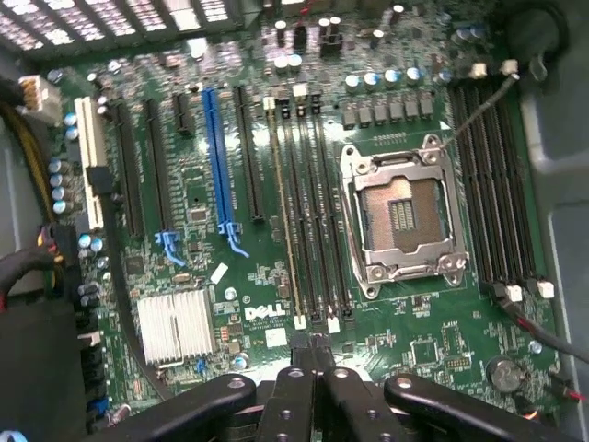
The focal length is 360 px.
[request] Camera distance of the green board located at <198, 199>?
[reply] 0.244m
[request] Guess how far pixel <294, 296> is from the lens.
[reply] 0.239m
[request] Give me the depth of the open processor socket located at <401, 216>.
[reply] 0.240m
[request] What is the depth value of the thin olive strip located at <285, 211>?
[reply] 0.242m
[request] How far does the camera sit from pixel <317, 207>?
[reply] 0.242m
